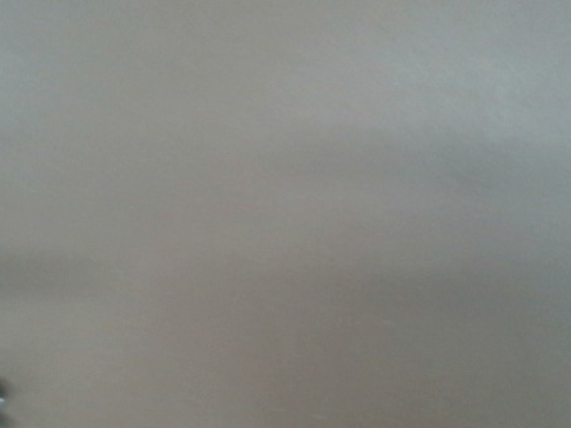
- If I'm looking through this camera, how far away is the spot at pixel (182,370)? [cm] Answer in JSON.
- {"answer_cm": 40.0}
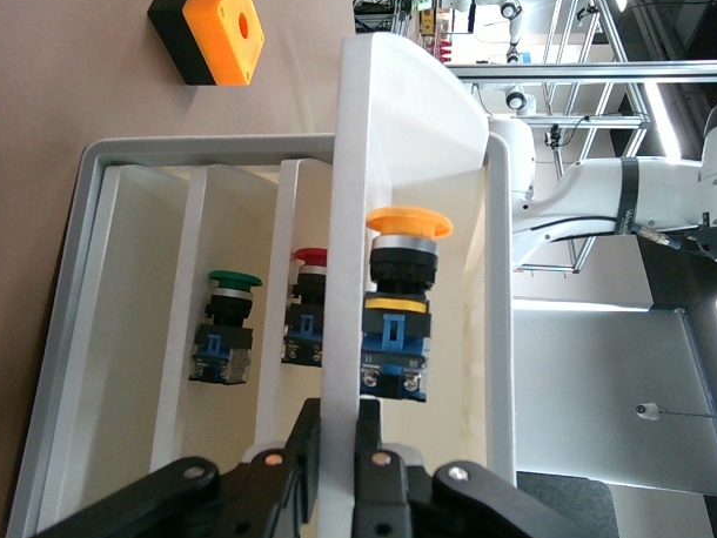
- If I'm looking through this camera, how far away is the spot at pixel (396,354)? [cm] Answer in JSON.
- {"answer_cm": 17.2}
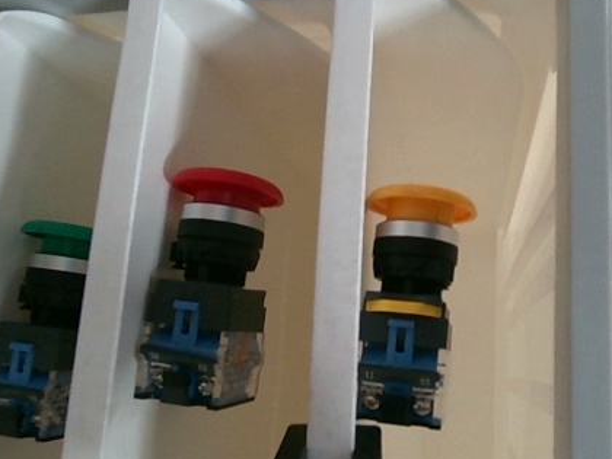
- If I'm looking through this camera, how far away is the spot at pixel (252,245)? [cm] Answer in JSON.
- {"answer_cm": 19.8}
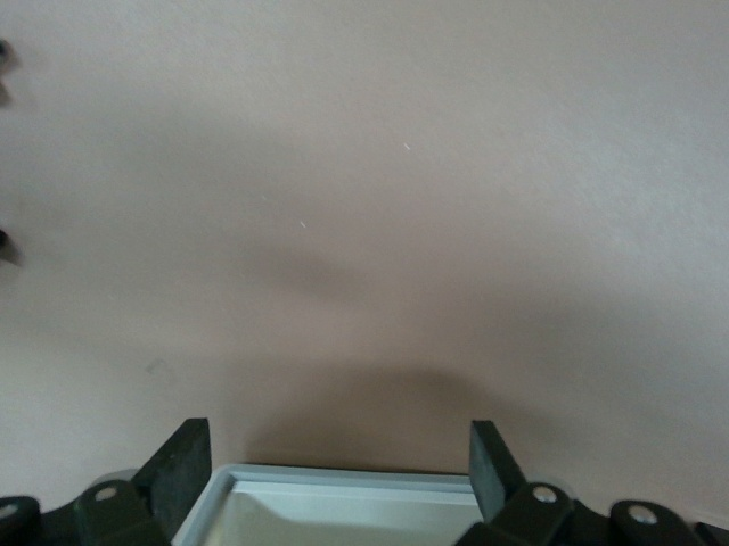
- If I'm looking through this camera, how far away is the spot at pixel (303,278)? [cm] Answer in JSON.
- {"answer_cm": 34.5}
